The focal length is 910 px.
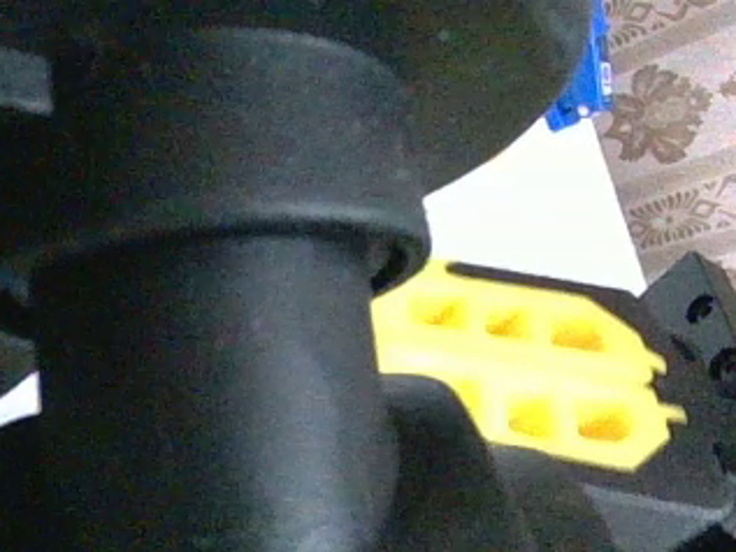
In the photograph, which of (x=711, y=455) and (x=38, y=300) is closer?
(x=38, y=300)

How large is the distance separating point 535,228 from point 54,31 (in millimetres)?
489

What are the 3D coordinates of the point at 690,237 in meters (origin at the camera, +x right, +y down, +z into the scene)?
(0.218, -0.025, 0.647)

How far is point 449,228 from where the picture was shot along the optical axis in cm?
45.7

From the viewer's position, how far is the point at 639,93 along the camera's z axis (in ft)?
2.13

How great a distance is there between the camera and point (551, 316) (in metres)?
0.16

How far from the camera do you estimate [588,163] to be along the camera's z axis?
60.0 cm

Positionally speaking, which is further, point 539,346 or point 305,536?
point 539,346

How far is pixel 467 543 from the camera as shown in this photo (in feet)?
0.19

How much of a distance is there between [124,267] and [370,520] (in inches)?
0.85

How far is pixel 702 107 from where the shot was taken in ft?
2.06

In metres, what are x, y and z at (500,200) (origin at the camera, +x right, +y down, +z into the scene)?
(0.070, -0.040, 0.502)

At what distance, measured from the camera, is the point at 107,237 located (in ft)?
0.16

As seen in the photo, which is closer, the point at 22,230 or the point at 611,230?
the point at 22,230

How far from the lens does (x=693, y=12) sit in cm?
62.1

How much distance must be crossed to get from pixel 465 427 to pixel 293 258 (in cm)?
2.1

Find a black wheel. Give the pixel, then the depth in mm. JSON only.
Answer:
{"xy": [212, 358], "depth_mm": 51}

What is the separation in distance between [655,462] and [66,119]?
0.11m
